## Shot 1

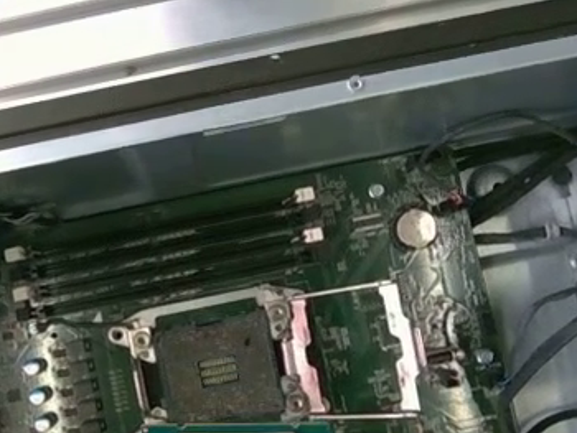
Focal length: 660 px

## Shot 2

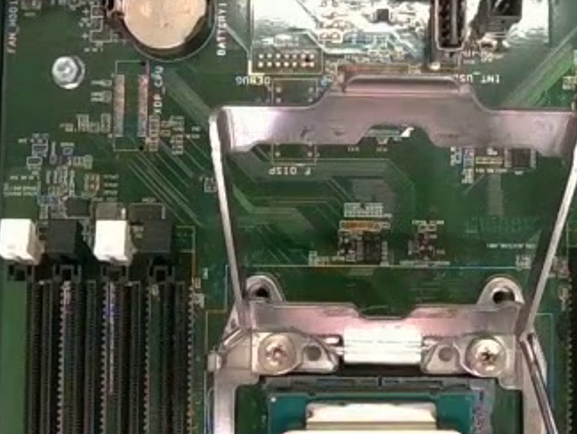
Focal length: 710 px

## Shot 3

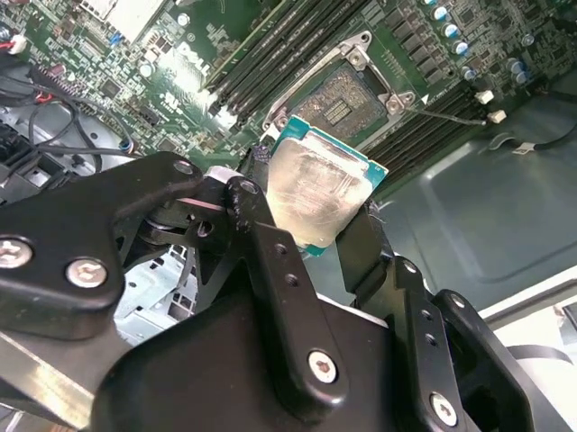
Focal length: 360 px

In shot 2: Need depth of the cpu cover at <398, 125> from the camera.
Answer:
approx. 160mm
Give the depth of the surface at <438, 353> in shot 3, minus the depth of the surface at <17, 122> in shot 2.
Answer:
-89mm
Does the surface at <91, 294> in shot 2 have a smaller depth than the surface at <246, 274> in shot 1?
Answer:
yep
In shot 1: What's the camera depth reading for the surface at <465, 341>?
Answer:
approx. 345mm
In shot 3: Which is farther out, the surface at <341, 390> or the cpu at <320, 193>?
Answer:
the cpu at <320, 193>
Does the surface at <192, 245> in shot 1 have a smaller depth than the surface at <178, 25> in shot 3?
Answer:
nope
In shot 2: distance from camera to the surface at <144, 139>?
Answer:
approx. 168mm
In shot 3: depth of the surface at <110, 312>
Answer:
approx. 61mm
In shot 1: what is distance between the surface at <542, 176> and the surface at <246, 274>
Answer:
approx. 166mm
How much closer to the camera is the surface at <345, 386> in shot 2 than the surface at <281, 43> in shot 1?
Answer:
221mm
